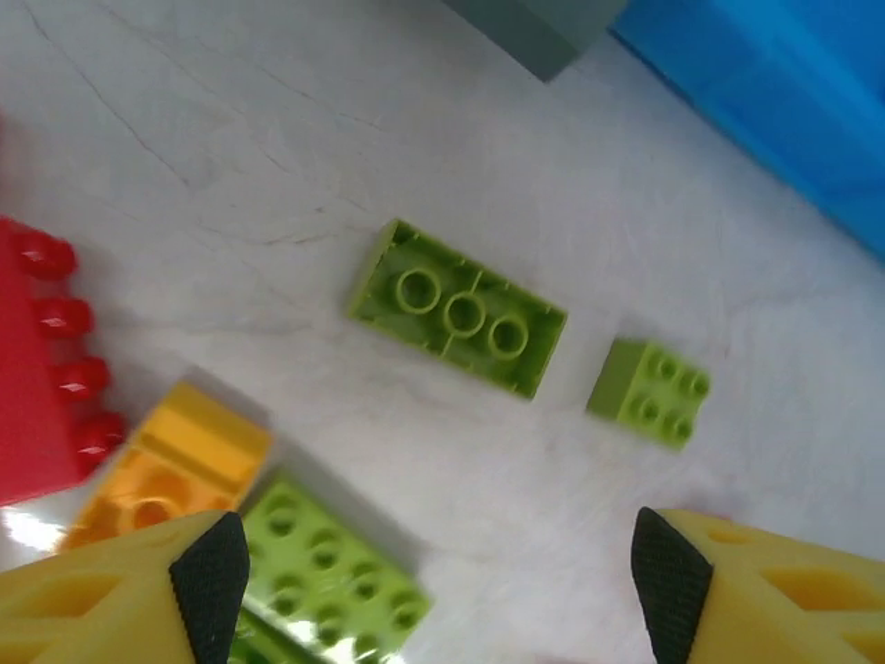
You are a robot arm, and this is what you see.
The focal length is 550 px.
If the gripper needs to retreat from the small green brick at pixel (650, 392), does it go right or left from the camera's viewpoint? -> left
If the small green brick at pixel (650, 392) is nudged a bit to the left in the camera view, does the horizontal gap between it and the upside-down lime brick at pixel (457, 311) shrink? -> yes
